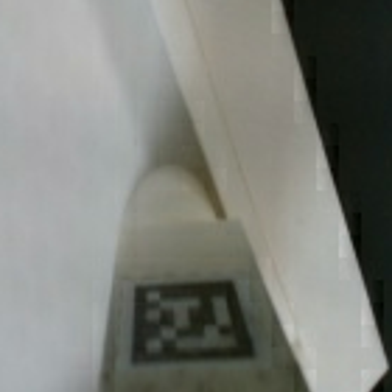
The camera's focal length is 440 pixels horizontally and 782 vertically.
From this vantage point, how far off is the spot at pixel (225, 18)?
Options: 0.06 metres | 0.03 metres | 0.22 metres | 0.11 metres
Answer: 0.11 metres
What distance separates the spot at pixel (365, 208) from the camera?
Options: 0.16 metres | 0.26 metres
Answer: 0.16 metres
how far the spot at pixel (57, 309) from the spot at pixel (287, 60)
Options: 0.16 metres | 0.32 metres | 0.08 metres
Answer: 0.08 metres
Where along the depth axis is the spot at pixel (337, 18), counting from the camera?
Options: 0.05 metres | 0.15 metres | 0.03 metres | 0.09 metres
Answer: 0.15 metres
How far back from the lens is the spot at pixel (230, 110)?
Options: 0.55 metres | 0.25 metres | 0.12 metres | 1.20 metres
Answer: 0.12 metres
